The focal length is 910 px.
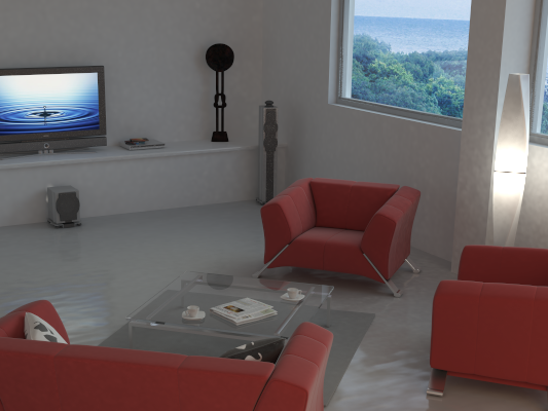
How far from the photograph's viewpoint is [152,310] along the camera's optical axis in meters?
6.07

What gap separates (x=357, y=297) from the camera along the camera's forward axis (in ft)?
24.0

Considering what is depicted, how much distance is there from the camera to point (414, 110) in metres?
8.84

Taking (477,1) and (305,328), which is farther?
(477,1)

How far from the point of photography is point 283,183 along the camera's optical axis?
1092 cm

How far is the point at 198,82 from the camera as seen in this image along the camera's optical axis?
35.3 ft

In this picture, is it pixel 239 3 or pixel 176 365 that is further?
pixel 239 3

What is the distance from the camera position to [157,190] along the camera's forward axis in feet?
33.3

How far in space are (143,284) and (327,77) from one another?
350 cm

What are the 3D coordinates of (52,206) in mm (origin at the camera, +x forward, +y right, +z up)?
(9313, -2272, -6)

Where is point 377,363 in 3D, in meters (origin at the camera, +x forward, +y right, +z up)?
(6.01, 0.69, -1.05)

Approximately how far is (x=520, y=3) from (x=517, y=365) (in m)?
3.17

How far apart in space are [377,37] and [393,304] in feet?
10.6

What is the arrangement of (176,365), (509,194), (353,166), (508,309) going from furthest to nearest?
1. (353,166)
2. (509,194)
3. (508,309)
4. (176,365)

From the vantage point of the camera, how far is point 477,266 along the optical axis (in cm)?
627

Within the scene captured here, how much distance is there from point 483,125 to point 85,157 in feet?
14.0

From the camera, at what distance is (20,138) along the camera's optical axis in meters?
9.61

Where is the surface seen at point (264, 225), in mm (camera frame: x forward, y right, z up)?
(7615, -78, -169)

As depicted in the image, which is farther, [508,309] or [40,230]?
[40,230]

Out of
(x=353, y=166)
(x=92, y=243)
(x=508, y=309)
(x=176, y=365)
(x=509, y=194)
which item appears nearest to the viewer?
(x=176, y=365)

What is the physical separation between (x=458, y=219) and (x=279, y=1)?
156 inches

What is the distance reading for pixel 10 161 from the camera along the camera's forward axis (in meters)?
9.35

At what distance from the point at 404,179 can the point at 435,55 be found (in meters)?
1.19
